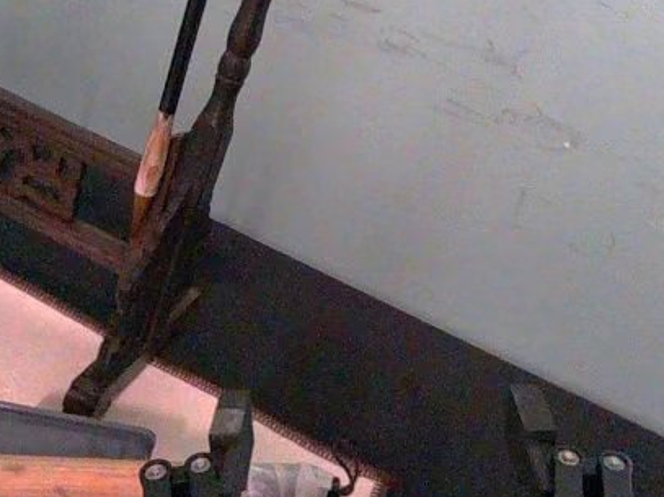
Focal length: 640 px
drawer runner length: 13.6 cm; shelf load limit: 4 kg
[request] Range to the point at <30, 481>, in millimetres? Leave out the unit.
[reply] 188
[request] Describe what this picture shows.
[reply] A tilted view from a gripper shows a dark carved wooden stand with a brush-like item hanging from it, on a pale mat with a dark surface and a grey wall behind.
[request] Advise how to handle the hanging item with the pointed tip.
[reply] Grip its dark handle gently, avoiding the tip.
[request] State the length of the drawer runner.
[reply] 13.6 cm
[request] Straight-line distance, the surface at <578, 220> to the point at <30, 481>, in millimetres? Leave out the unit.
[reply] 338
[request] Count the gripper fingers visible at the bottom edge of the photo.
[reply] There are two gripper fingers.
